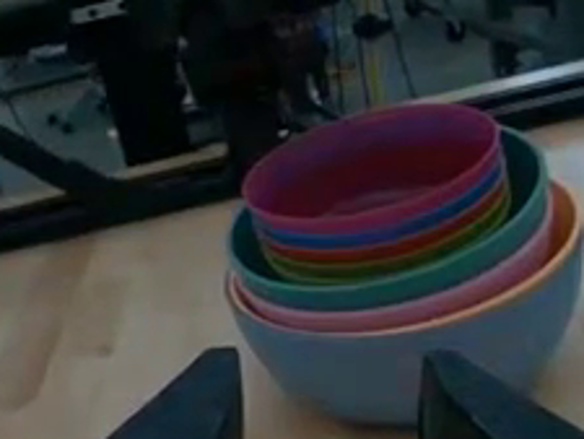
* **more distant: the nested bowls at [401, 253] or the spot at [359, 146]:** the spot at [359, 146]
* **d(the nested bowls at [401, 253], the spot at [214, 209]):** 40.9 centimetres
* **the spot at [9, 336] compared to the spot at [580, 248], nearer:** the spot at [580, 248]
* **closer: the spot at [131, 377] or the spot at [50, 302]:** the spot at [131, 377]
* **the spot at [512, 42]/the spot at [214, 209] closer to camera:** the spot at [214, 209]
